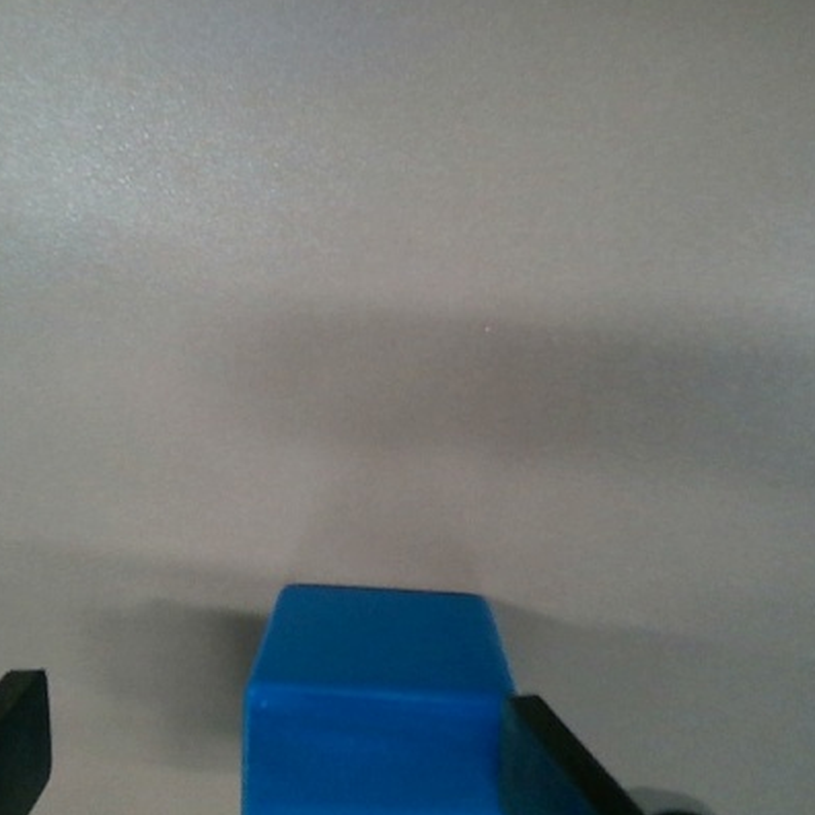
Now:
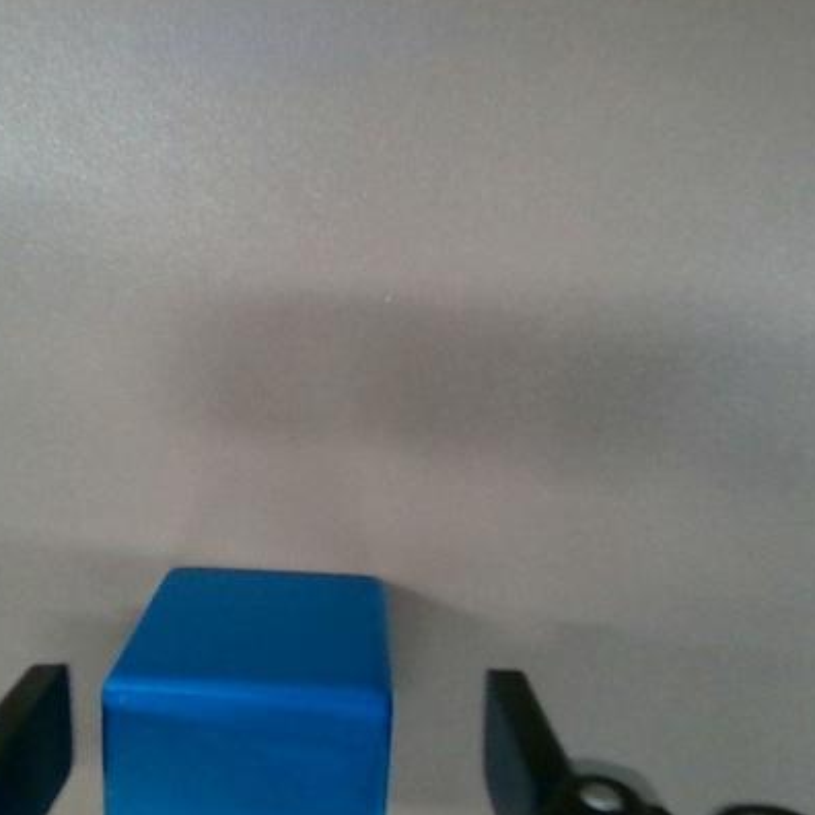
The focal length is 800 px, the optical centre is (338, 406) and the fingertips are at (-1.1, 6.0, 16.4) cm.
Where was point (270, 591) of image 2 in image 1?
[385, 608]
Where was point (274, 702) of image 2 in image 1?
[404, 712]
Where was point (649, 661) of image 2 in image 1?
[749, 677]
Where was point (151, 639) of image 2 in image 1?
[279, 649]
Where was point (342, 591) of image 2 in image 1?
[455, 607]
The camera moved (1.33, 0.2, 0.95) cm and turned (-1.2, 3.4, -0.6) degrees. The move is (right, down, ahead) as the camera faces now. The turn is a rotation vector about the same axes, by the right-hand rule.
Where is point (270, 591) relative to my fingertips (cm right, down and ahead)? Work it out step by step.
Match in image 1: (385, 608)
Lens distortion: small
Without the rotation = (385, 608) rotated by (1.2, -3.4, 0.6) degrees = (335, 590)
Disparity in x = 335 - 270 = 65 px
Pixels from centre = 335 - 338 = -3 px
Depth = (focal length * move right - pixels from centre * move ahead) / disparity = (800 * 1.33 - (-3) * 0.95) / 65 = (1064 - (-2.85)) / 65 = 1066.85 / 65 = 16.4 cm
Right of the camera = (x - centre x) * depth / focal length = (270 - 338) * 16.4 / 800 = -1.4 cm
Down from the camera = (y - centre y) * depth / focal length = (591 - 406) * 16.4 / 800 = 3.8 cm
From the fingertips = (right, down, depth) - fingertips = (-1.4, 3.8, 16.4) - (-1.1, 6.0, 16.4) = (-0.3, -2.2, 0.0) cm
Is that point where the fingertips would close? no
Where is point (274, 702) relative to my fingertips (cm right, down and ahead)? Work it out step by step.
Match in image 1: (404, 712)
Lens distortion: small
Without the rotation = (404, 712) rotated by (1.2, -3.4, 0.6) degrees = (353, 692)
Disparity in x = 353 - 274 = 79 px
Pixels from centre = 353 - 338 = 15 px
Depth = (focal length * move right - pixels from centre * move ahead) / disparity = (800 * 1.33 - 15 * 0.95) / 79 = (1064 - 14.25) / 79 = 1049.75 / 79 = 13.3 cm
Right of the camera = (x - centre x) * depth / focal length = (274 - 338) * 13.3 / 800 = -1.1 cm
Down from the camera = (y - centre y) * depth / focal length = (702 - 406) * 13.3 / 800 = 4.9 cm
From the fingertips = (right, down, depth) - fingertips = (-1.1, 4.9, 13.3) - (-1.1, 6.0, 16.4) = (0.0, -1.1, -3.1) cm
Is that point where the fingertips would close? maybe
